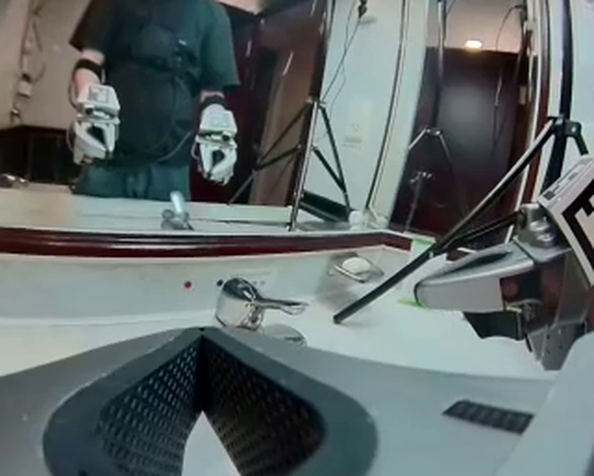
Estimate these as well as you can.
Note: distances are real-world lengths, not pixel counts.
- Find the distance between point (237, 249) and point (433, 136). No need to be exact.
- roughly 77 cm
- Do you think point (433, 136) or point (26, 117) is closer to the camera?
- point (433, 136)
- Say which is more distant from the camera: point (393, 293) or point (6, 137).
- point (6, 137)
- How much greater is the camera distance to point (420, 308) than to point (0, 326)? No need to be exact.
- roughly 45 cm
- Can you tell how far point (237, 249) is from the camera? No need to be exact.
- roughly 41 cm
